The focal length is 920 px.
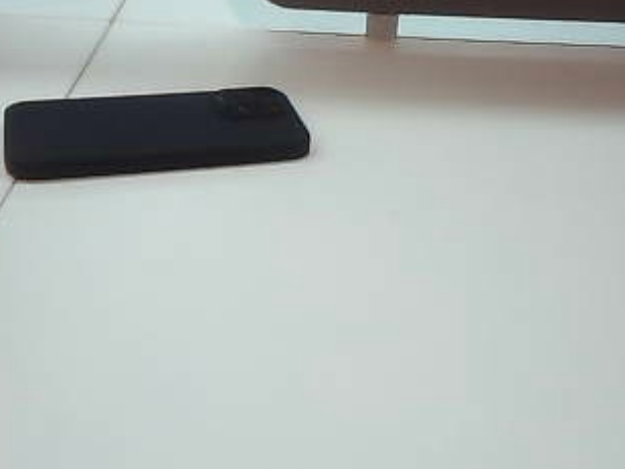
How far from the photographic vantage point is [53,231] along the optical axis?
429mm

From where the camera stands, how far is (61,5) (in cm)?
70.6

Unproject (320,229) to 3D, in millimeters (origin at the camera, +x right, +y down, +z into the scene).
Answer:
(4, -2, 441)

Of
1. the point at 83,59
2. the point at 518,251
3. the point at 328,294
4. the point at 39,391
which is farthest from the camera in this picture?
the point at 83,59

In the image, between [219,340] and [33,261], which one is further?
[33,261]

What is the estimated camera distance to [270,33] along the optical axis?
67.3 centimetres

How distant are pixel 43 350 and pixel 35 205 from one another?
0.114 metres

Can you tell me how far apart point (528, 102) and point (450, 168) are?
4.53 inches

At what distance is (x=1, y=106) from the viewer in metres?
0.544

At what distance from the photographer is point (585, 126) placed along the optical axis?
557mm

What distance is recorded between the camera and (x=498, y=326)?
0.381 meters

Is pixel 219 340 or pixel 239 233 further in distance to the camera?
pixel 239 233

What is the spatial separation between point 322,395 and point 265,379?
2.3cm

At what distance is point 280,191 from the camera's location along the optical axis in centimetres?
47.1

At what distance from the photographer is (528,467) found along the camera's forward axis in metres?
0.313

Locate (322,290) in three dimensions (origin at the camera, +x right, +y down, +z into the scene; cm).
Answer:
(0.4, 2.4, 39.7)

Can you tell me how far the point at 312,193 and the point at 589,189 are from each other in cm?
14.8

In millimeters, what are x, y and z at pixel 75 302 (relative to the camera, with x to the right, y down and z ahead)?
(-98, 28, 383)

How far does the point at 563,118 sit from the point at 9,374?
0.369 m

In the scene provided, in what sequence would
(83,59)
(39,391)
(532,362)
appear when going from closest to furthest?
(39,391) → (532,362) → (83,59)

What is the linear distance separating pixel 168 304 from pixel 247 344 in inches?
1.67

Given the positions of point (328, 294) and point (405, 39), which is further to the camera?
point (405, 39)

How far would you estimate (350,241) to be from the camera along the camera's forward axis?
433mm
